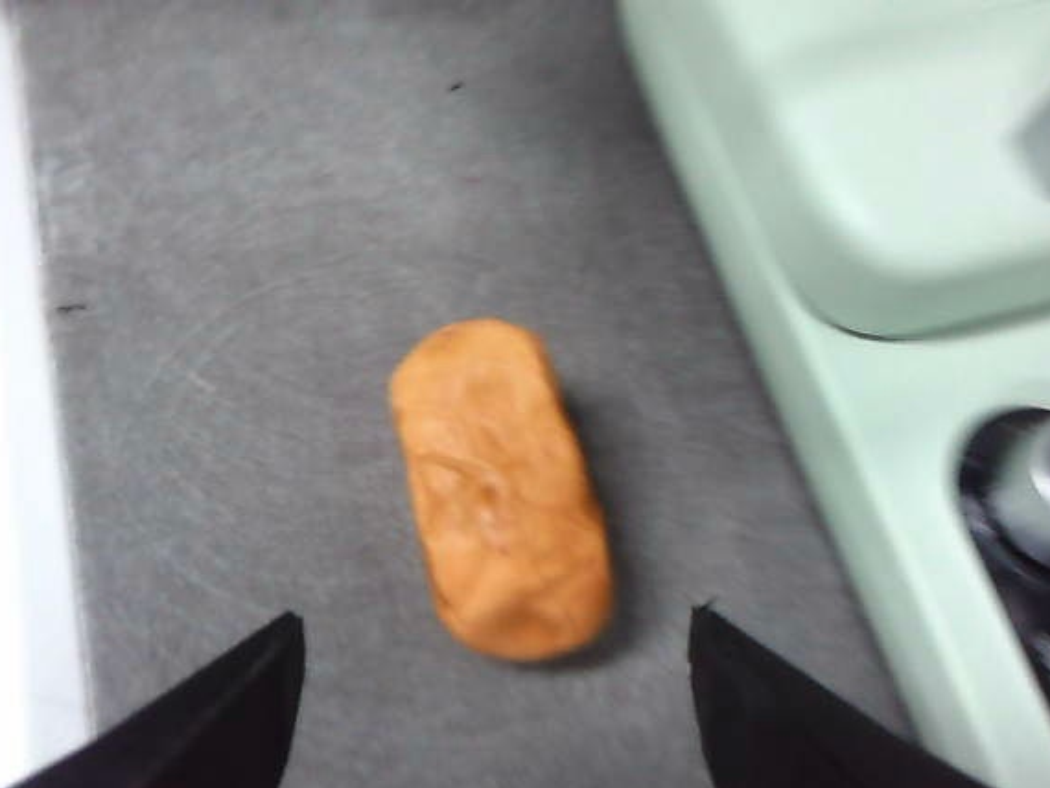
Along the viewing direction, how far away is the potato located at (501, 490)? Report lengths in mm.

Roughly 207 mm.

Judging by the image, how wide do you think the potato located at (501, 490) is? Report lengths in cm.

Something like 4.6 cm.

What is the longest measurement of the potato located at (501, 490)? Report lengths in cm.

Roughly 9.3 cm.

